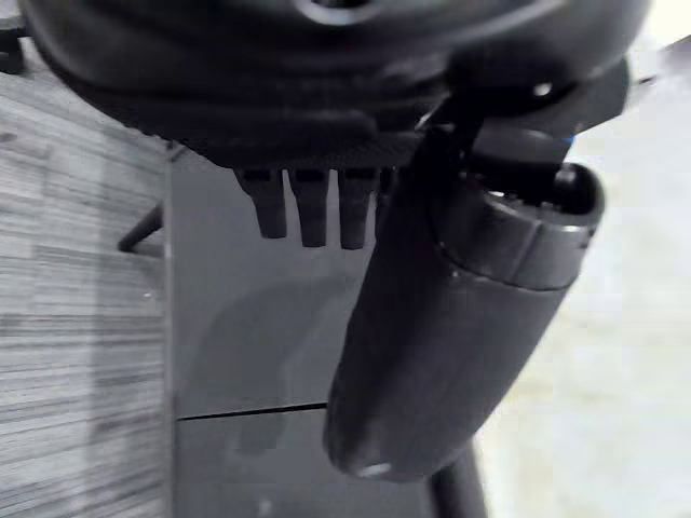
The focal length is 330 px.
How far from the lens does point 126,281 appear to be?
2.093 ft

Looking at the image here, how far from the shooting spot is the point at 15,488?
0.429 meters

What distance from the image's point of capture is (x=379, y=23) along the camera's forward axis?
3.9cm

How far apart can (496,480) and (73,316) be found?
2.201 ft

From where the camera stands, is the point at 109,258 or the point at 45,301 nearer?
the point at 45,301

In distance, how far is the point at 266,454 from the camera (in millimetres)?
282

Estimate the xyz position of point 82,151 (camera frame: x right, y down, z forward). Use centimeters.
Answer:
(-55.1, -23.7, 64.4)

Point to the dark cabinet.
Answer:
[259, 355]

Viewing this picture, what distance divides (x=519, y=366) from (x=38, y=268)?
2.394 feet

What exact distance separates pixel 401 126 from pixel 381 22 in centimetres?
1.7

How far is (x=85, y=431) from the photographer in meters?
0.516

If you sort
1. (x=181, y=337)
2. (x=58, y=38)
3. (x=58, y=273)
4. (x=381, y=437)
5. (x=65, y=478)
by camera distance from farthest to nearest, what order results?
(x=58, y=273)
(x=65, y=478)
(x=181, y=337)
(x=381, y=437)
(x=58, y=38)

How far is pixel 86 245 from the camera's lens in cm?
60.2

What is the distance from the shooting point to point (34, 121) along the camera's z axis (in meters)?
0.587

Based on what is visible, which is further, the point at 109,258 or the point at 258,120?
the point at 109,258

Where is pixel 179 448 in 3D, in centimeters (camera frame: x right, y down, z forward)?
(-19.7, 19.2, 35.5)

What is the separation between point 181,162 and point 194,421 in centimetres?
34.6

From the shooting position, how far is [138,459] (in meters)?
0.562
